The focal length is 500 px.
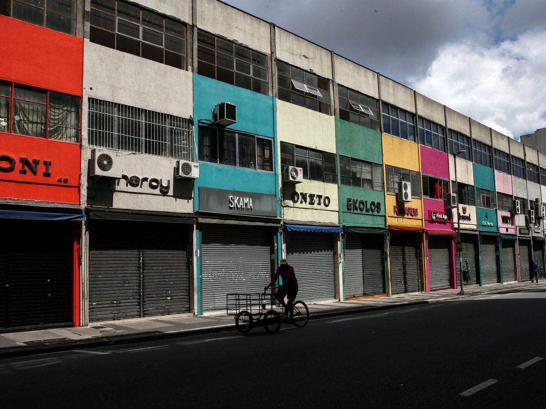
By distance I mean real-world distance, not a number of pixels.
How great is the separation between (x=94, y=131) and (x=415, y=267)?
20905mm

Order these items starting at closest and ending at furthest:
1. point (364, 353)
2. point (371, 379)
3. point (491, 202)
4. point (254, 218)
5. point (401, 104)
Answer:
1. point (371, 379)
2. point (364, 353)
3. point (254, 218)
4. point (401, 104)
5. point (491, 202)

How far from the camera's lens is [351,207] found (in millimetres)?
24893

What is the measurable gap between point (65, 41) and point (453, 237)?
2682 centimetres

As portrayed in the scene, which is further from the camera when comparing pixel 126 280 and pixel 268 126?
pixel 268 126

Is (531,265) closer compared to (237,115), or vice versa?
(237,115)

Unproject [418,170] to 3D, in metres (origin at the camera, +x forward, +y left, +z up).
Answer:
(30.61, -8.87, 2.09)

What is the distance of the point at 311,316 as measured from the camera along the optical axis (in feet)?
57.0

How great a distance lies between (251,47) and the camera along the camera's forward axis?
69.8 feet

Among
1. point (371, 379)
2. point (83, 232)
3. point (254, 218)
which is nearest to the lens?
point (371, 379)

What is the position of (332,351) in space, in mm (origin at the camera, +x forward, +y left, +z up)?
(9449, -1132, -2777)

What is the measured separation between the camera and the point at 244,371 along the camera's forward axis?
7.66 metres

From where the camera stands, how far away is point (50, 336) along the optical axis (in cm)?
1255

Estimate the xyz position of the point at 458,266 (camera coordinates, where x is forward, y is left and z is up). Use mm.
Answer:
(33860, -12479, -4220)

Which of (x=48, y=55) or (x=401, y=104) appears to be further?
(x=401, y=104)

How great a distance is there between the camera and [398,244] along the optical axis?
93.1 ft

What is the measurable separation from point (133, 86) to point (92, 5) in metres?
2.85

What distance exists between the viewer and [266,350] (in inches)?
381

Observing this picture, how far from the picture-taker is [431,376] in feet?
23.9

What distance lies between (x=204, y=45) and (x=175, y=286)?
9.33 m

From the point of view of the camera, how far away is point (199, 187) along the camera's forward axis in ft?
59.4

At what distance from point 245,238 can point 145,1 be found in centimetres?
949

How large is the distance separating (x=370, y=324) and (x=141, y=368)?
7669 millimetres
